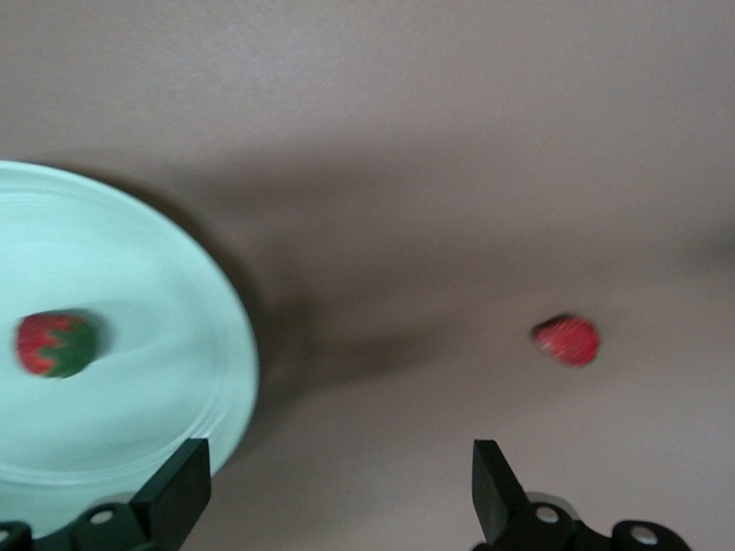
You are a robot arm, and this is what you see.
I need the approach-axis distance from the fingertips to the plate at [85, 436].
2.9 in
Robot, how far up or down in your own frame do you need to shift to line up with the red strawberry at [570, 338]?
up 0.7 in
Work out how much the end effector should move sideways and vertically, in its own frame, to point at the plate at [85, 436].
left 5.8 in; down 1.2 in
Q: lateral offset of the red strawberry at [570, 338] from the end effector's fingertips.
right 5.2 in
